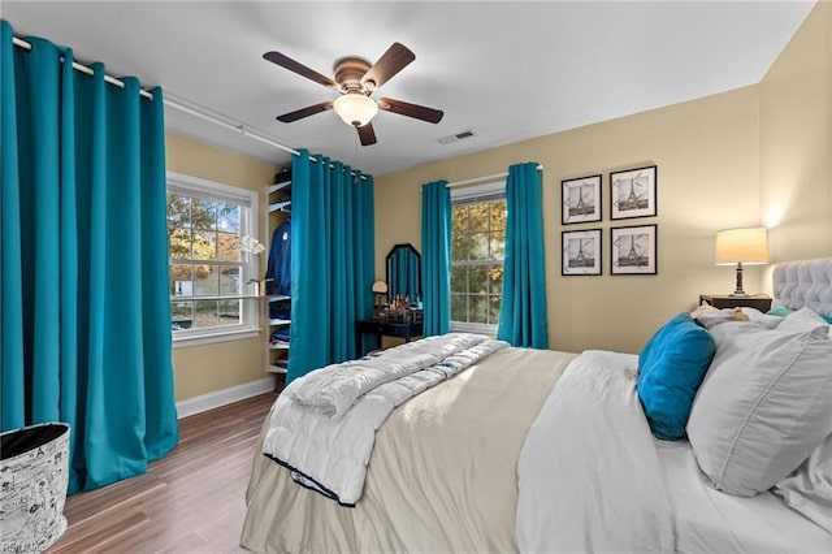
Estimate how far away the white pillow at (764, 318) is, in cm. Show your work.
Opposite edges: (741, 308), (781, 319)
True size: about 16.8 cm
Size in the image = sqrt((781 - 741)^2 + (319 - 308)^2) = 41 px
Focal length: about 350 px
Distance from the camera = focal length * true size / size in the image = 350 * 16.8 / 41 = 143.4 cm
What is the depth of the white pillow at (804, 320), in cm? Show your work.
Opposite edges: (778, 325), (831, 327)
True size: about 18.3 cm
Size in the image = sqrt((831 - 778)^2 + (327 - 325)^2) = 53 px
Distance from the camera = focal length * true size / size in the image = 350 * 18.3 / 53 = 120.8 cm
